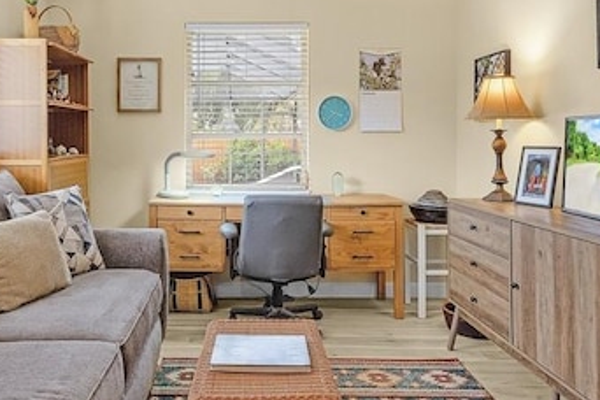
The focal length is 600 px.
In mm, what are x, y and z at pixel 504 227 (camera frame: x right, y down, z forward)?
(921, 117, 2816)

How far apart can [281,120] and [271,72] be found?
14.5 inches

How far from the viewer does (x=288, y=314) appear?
3.87 metres

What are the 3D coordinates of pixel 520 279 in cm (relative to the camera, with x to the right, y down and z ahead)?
(94, 34, 269)

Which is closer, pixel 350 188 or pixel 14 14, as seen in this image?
pixel 14 14

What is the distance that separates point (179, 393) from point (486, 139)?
2542 mm

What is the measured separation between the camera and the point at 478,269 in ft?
10.2

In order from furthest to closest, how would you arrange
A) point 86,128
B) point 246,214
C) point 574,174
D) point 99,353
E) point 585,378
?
point 86,128 → point 246,214 → point 574,174 → point 585,378 → point 99,353

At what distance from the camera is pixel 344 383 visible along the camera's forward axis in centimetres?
300

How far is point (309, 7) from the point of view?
14.5ft

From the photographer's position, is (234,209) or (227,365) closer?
(227,365)

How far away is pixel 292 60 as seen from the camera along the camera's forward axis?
14.7ft

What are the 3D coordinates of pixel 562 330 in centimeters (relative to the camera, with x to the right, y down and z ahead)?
(97, 48, 237)

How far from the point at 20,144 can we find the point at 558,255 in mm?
2769

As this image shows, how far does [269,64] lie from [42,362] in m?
3.18

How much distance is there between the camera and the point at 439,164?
4.63 metres

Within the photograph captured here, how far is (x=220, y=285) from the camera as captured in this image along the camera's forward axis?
4.48m

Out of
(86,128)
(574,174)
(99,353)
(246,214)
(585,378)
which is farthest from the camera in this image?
(86,128)

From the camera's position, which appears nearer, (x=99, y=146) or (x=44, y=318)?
(x=44, y=318)

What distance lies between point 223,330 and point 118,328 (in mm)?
393

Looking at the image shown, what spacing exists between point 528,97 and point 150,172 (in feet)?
8.63

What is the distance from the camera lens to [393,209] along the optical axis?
4.07m

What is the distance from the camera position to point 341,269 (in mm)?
4080
